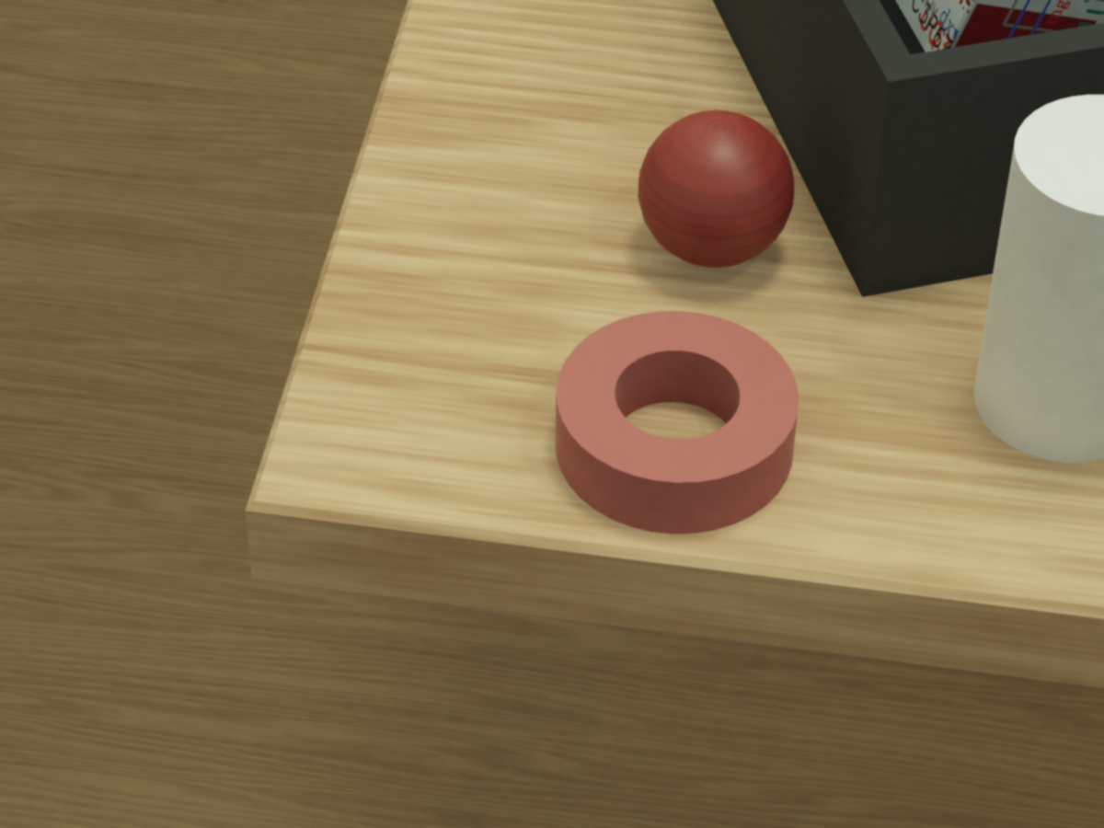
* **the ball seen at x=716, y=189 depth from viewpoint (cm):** 75
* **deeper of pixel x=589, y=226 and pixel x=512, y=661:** pixel x=512, y=661
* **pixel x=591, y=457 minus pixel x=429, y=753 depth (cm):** -76
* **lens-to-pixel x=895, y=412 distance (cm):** 75
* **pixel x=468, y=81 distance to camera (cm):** 84
